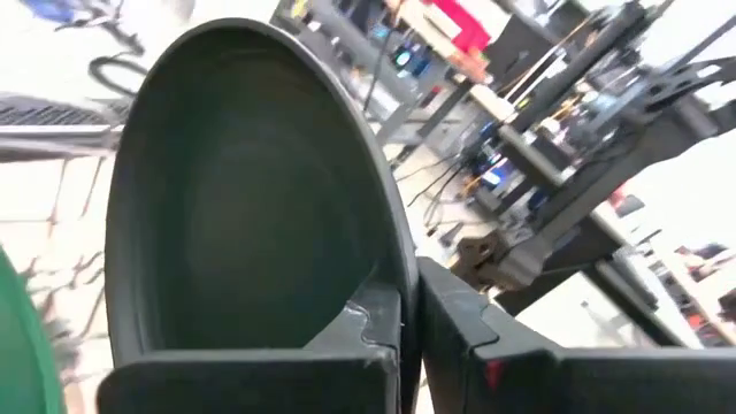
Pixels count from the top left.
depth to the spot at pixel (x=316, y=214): 0.14 m
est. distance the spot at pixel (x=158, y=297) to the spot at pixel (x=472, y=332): 0.17 m
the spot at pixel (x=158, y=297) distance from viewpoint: 0.18 m
